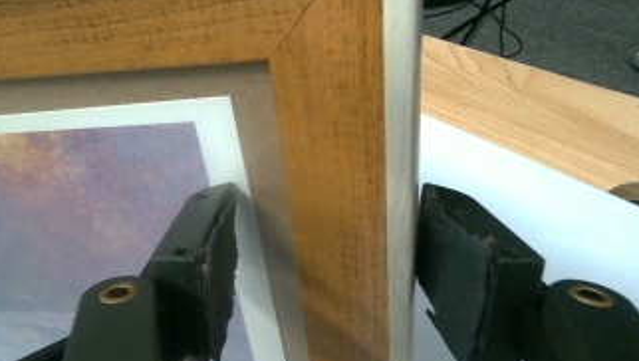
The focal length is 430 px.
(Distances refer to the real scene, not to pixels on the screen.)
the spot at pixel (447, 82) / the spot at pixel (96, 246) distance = 0.288 metres
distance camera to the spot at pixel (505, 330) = 0.070 metres
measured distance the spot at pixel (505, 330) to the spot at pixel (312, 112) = 0.048 metres
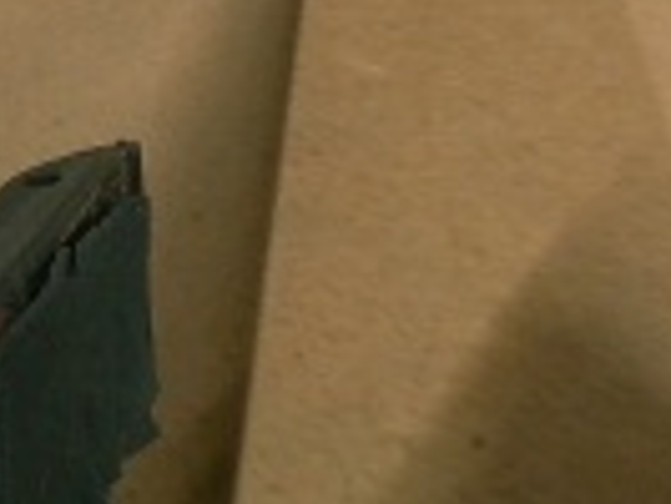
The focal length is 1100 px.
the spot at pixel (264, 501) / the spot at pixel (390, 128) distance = 0.048 metres
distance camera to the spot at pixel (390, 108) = 0.120 metres
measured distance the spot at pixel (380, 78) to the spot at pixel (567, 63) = 0.030 metres
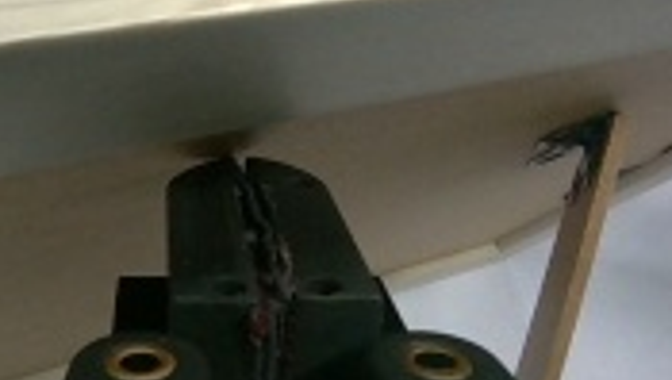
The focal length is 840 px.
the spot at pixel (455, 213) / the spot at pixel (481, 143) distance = 0.057 metres
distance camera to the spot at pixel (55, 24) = 0.075 metres
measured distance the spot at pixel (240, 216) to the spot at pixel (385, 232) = 0.138 metres
